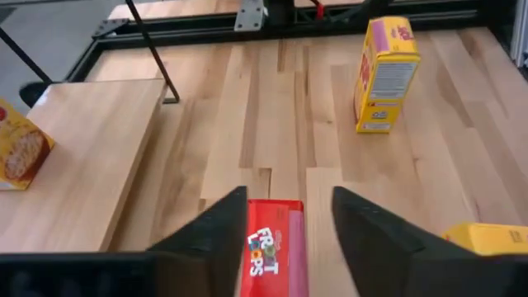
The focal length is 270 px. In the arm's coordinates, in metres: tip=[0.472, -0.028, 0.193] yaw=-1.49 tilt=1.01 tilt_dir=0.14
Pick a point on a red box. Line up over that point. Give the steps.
Red box: pixel (274, 247)
Spot straight below the gripper: (294, 251)
Error right in the image: about -0.013 m
Error up in the image: about 0.002 m
Image right, in the arm's axes = (cos(yaw), sin(yaw)) = (cos(-1.49), sin(-1.49)) = (0.081, -0.997)
Image up, in the arm's axes = (-sin(yaw), cos(yaw)) = (0.997, 0.081)
Move = error right * image right + error up * image up = -0.013 * (0.081, -0.997) + 0.002 * (0.997, 0.081) = (0.001, 0.013) m
Goal = tip + move = (0.472, -0.028) + (0.001, 0.013) = (0.473, -0.015) m
Length of the move = sqrt(0.001^2 + 0.013^2) = 0.013 m
Lined up to begin with (within 0.02 m)? 0.013 < 0.02, so yes
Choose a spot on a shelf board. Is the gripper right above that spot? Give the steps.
Shelf board: pixel (83, 172)
Spot straight below the gripper: (294, 251)
Error right in the image: about -0.244 m
Error up in the image: about 0.119 m
Image right, in the arm's axes = (cos(yaw), sin(yaw)) = (cos(-1.49), sin(-1.49)) = (0.081, -0.997)
Image up, in the arm's axes = (-sin(yaw), cos(yaw)) = (0.997, 0.081)
Move = error right * image right + error up * image up = -0.244 * (0.081, -0.997) + 0.119 * (0.997, 0.081) = (0.099, 0.253) m
Goal = tip + move = (0.472, -0.028) + (0.099, 0.253) = (0.571, 0.225) m
Length of the move = sqrt(0.099^2 + 0.253^2) = 0.272 m
Lined up (within 0.02 m)? 0.272 >= 0.02, so no
